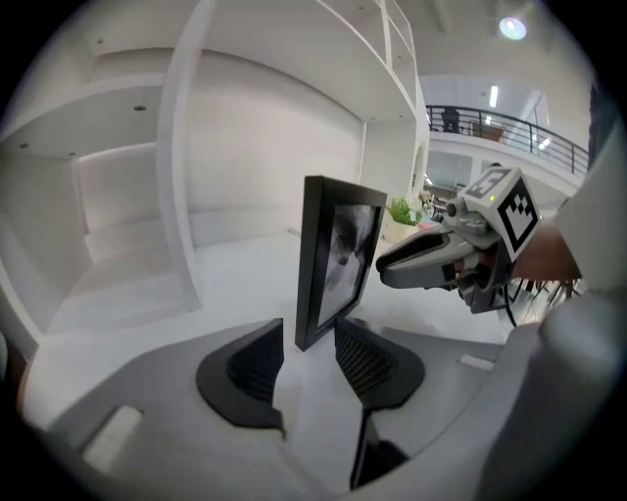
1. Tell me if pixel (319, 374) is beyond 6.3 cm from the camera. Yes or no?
yes
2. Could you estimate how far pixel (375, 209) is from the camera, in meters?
That's 0.152 m.
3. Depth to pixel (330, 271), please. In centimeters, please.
That's 12.0 cm.
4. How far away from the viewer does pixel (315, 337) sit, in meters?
It's 0.139 m away.
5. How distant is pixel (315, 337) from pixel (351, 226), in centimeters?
My estimate is 11.5 cm.
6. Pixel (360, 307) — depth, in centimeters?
Roughly 20.1 cm.
